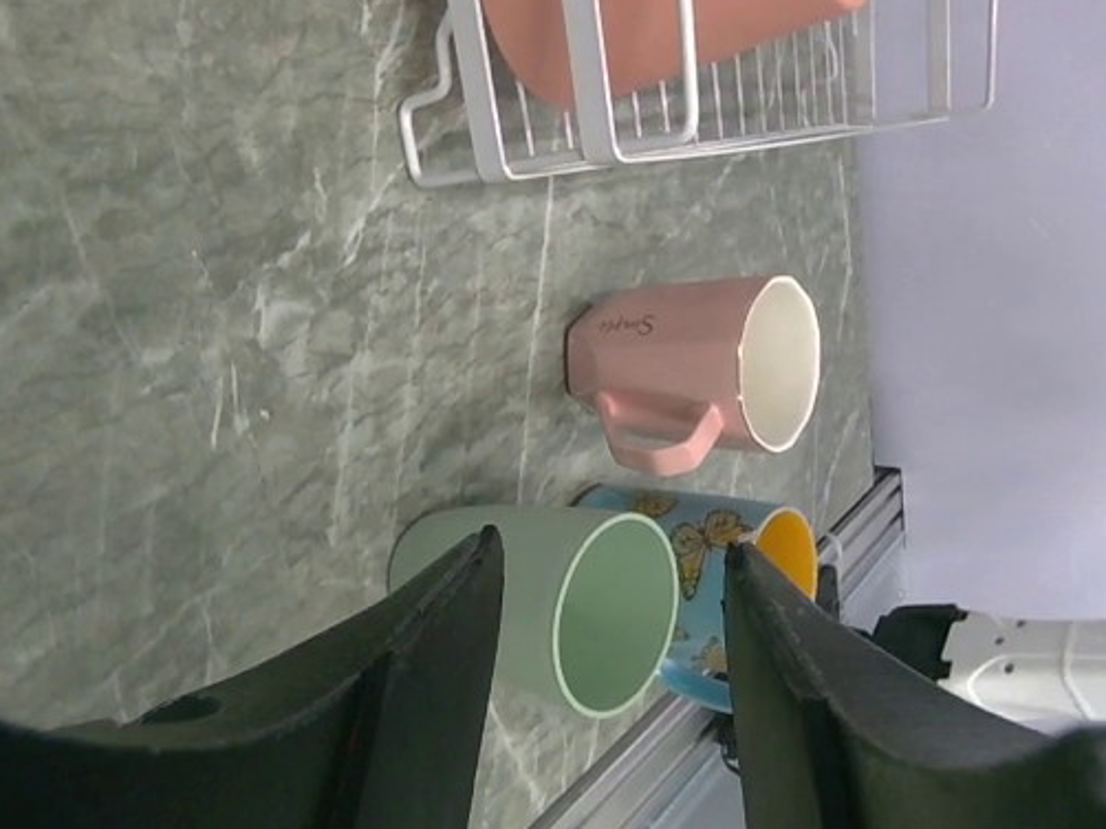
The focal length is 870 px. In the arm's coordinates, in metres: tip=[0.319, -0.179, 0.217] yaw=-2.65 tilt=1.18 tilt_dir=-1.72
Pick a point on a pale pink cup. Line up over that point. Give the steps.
Pale pink cup: pixel (697, 369)
Spot straight below the gripper: (91, 485)
Gap right in the picture ~ 0.210 m
Gap up in the picture ~ 0.044 m
Picture right, in the arm's axes = (cos(yaw), sin(yaw)) = (cos(-2.65), sin(-2.65)) = (-0.882, -0.472)
Picture up, in the arm's axes = (-sin(yaw), cos(yaw)) = (0.472, -0.882)
Move = gap right * picture right + gap up * picture up = 0.210 * (-0.882, -0.472) + 0.044 * (0.472, -0.882) = (-0.164, -0.138) m
New position = tip + move = (0.319, -0.179) + (-0.164, -0.138) = (0.155, -0.317) m
Distance to move = sqrt((-0.164)**2 + (-0.138)**2) = 0.214 m
Already lined up (within 0.02 m)? 0.214 >= 0.02, so no
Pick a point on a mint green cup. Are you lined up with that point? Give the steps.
Mint green cup: pixel (589, 625)
Spot straight below the gripper: (91, 485)
Gap right in the picture ~ 0.160 m
Gap up in the picture ~ -0.064 m
Picture right, in the arm's axes = (cos(yaw), sin(yaw)) = (cos(-2.65), sin(-2.65)) = (-0.882, -0.472)
Picture up, in the arm's axes = (-sin(yaw), cos(yaw)) = (0.472, -0.882)
Move = gap right * picture right + gap up * picture up = 0.160 * (-0.882, -0.472) + (-0.064) * (0.472, -0.882) = (-0.171, -0.019) m
New position = tip + move = (0.319, -0.179) + (-0.171, -0.019) = (0.148, -0.198) m
Distance to move = sqrt((-0.171)**2 + (-0.019)**2) = 0.172 m
Lined up (within 0.02 m)? 0.172 >= 0.02, so no
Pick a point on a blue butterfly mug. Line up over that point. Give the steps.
Blue butterfly mug: pixel (701, 525)
Spot straight below the gripper: (91, 485)
Gap right in the picture ~ 0.229 m
Gap up in the picture ~ -0.027 m
Picture right, in the arm's axes = (cos(yaw), sin(yaw)) = (cos(-2.65), sin(-2.65)) = (-0.882, -0.472)
Picture up, in the arm's axes = (-sin(yaw), cos(yaw)) = (0.472, -0.882)
Move = gap right * picture right + gap up * picture up = 0.229 * (-0.882, -0.472) + (-0.027) * (0.472, -0.882) = (-0.215, -0.084) m
New position = tip + move = (0.319, -0.179) + (-0.215, -0.084) = (0.104, -0.263) m
Distance to move = sqrt((-0.215)**2 + (-0.084)**2) = 0.231 m
Already lined up (within 0.02 m)? 0.231 >= 0.02, so no
